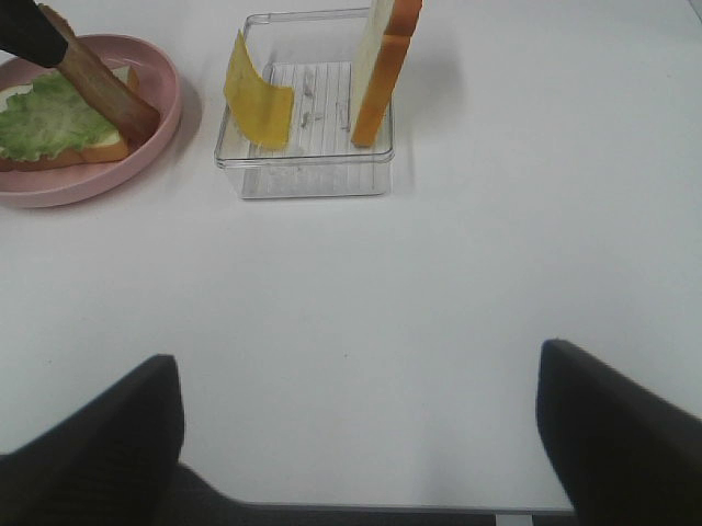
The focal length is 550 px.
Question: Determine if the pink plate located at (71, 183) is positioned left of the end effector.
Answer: Yes

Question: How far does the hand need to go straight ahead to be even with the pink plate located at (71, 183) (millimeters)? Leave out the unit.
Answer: 354

